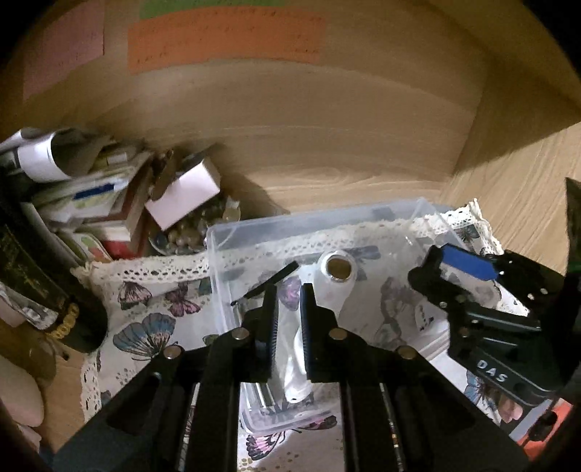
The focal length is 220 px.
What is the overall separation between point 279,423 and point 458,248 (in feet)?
0.679

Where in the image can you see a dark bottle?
(33, 276)

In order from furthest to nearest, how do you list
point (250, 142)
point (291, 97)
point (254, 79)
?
point (250, 142) > point (291, 97) > point (254, 79)

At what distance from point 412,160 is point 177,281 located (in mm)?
378

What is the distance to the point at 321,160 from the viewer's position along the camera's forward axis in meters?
0.285

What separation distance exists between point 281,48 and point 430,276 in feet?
0.804

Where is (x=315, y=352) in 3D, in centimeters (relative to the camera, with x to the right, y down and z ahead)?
(0.9, 4.2, 7.2)

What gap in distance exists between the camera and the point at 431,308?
18.7cm

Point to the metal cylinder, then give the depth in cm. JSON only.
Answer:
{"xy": [260, 394], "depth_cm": 14.6}

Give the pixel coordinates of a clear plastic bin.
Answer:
[218, 261]

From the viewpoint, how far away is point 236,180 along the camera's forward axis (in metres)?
0.274

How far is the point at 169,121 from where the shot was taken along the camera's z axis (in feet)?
0.636

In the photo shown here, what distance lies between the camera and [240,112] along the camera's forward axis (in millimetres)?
212

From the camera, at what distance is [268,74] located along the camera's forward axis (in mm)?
188

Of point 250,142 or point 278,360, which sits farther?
point 250,142

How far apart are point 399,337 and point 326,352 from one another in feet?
0.563

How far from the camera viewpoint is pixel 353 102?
231 mm

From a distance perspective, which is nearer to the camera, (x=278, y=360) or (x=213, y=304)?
(x=278, y=360)

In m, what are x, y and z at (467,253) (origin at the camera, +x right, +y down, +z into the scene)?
(0.144, 0.016, 0.138)

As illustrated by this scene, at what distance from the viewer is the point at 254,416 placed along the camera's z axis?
135 mm
